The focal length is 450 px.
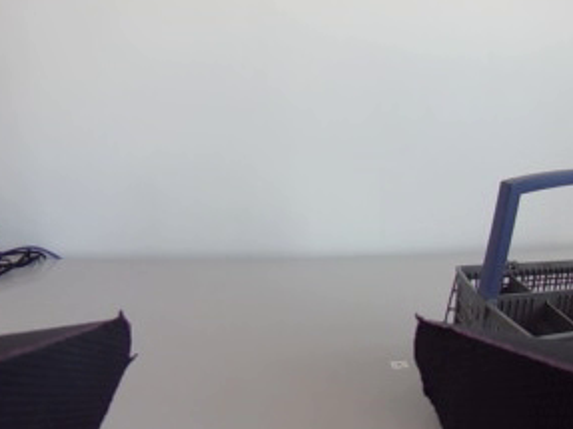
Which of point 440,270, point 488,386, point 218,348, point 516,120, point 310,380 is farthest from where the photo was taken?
point 516,120

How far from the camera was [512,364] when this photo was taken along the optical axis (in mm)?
67

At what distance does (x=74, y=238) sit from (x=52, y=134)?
0.201 metres

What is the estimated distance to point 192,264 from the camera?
2.533 ft

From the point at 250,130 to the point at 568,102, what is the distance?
2.146 ft

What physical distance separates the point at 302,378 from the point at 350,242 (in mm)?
424

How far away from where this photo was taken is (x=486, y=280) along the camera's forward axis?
0.301m

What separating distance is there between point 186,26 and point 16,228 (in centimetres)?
50.8

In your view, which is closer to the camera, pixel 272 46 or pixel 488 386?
pixel 488 386

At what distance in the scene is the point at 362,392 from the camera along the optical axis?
0.398 m

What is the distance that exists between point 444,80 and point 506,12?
0.672 ft

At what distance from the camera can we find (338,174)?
0.797 meters

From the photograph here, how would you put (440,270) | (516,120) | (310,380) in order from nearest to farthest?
(310,380), (440,270), (516,120)

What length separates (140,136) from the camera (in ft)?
2.505

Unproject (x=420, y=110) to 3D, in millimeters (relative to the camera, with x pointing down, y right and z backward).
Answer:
(-188, 243, -782)

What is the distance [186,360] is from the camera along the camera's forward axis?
457mm

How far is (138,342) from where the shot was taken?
49.0 cm

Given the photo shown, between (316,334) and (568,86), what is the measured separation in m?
0.733

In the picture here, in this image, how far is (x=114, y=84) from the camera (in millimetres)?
740

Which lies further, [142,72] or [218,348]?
[142,72]

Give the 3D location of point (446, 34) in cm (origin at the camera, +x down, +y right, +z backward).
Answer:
(-33.0, 29.6, -75.3)

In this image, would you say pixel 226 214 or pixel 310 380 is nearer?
pixel 310 380

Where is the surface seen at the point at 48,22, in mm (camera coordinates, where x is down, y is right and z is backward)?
(-358, -439, -705)
